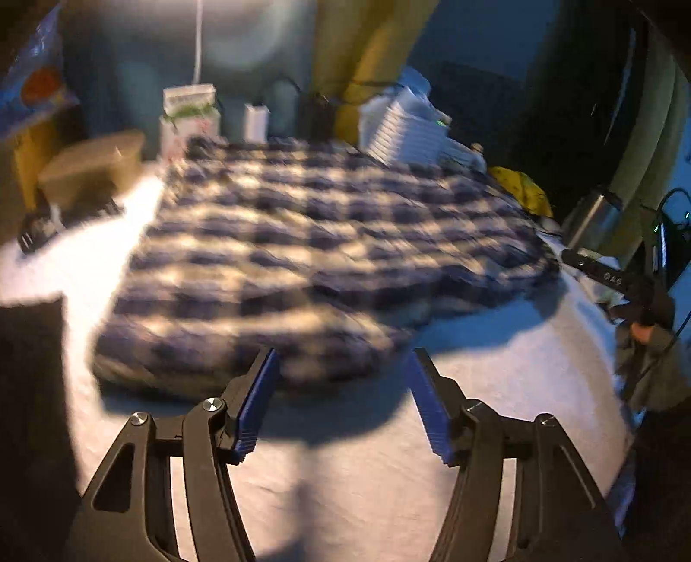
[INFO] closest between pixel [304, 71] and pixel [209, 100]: pixel [209, 100]
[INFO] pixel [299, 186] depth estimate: 0.260 m
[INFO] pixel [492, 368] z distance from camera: 0.188 m
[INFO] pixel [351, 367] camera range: 0.137 m
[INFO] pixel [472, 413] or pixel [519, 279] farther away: pixel [519, 279]
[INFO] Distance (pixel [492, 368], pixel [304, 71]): 0.408 m
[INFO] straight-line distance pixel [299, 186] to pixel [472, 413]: 0.254 m
